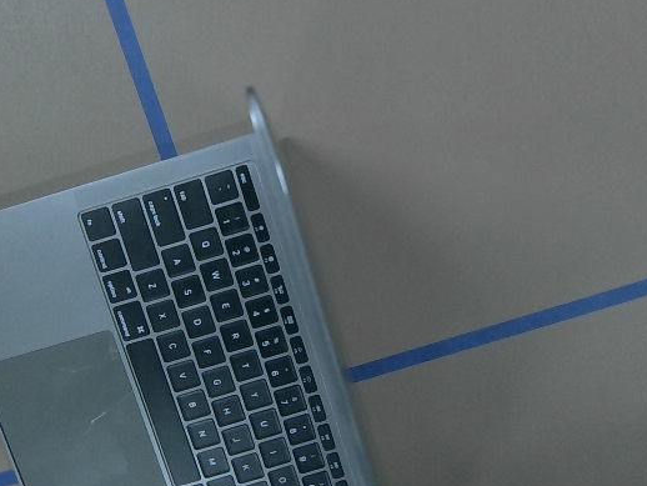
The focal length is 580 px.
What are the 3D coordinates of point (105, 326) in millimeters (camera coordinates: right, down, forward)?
(-127, 49, 338)

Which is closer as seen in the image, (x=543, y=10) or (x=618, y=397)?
(x=543, y=10)

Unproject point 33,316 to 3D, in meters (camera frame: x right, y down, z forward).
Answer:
(-0.170, 0.043, 0.338)

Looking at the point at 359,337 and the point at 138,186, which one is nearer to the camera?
the point at 138,186

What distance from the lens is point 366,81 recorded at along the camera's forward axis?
1.071 ft

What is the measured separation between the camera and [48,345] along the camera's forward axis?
1.116 feet

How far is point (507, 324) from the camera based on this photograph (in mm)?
351

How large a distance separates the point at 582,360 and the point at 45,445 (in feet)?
1.078

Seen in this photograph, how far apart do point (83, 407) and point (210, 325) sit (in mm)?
93

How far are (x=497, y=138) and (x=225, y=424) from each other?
231mm

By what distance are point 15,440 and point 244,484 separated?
141 mm

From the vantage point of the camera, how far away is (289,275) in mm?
336

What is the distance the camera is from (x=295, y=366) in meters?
0.345

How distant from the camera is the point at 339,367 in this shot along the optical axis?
34.6 cm

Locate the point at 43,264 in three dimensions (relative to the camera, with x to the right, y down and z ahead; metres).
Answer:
(-0.163, 0.012, 0.334)

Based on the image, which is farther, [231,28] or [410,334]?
[410,334]

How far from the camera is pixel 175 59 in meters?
0.325

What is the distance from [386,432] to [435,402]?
0.035 meters

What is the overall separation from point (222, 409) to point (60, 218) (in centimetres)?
14.6

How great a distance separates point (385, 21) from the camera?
321mm

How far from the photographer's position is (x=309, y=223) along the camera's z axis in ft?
1.116
